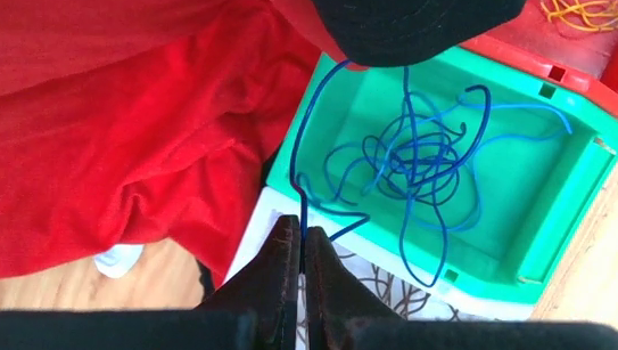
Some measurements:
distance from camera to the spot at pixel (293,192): 306 mm
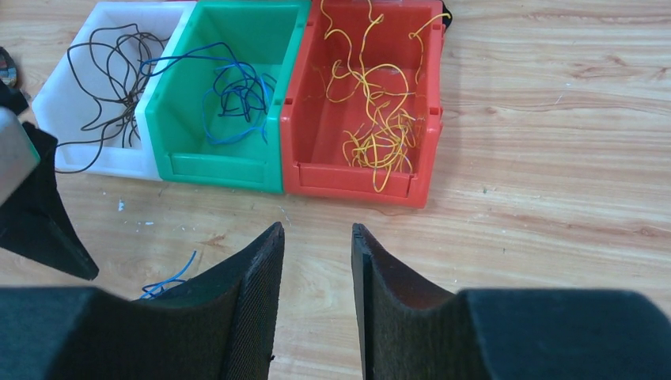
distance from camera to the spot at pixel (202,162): 302 mm
